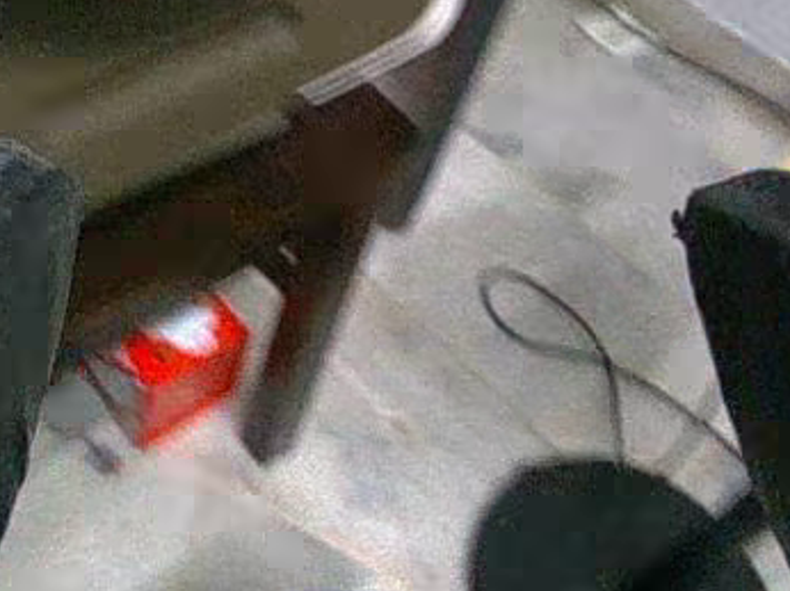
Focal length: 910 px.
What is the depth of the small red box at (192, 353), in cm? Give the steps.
Physical span: about 14.4 cm
Edges: (112, 407), (241, 322)
Span in pixels = sqrt((241 - 112)^2 + (407 - 322)^2) = 154 px
Distance from the camera = focal length * physical span / span in pixels = 910 * 14.4 / 154 = 85.1 cm
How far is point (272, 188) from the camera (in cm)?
51.8
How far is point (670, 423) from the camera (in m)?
0.972
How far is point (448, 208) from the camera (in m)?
1.114
